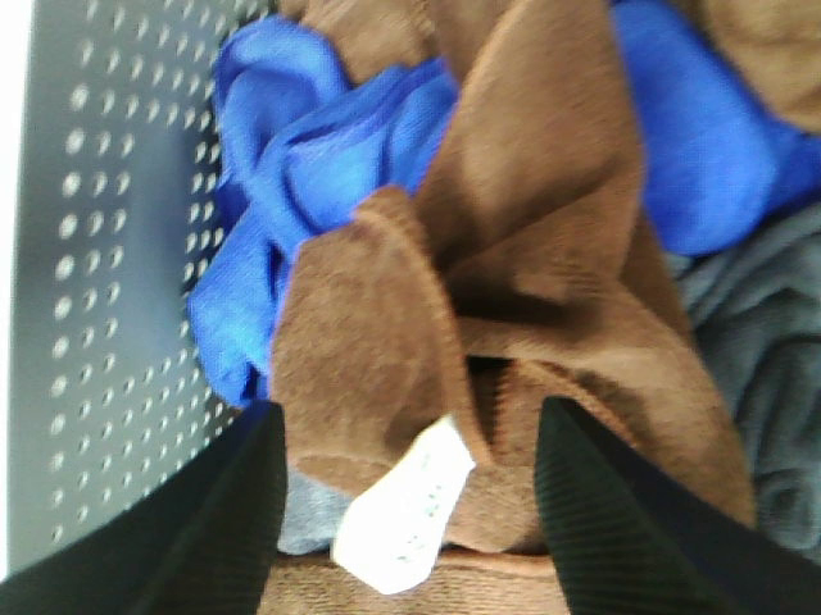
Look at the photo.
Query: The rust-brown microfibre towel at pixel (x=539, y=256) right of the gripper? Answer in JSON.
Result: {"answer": true}
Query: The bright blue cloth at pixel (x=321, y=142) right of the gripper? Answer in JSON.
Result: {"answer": false}
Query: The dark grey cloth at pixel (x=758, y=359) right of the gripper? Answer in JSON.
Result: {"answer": true}
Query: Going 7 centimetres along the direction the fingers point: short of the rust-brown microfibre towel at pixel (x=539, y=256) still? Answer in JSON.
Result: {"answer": false}
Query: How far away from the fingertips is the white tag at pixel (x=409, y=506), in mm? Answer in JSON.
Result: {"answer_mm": 14}
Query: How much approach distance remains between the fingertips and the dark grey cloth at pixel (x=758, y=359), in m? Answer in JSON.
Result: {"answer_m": 0.071}
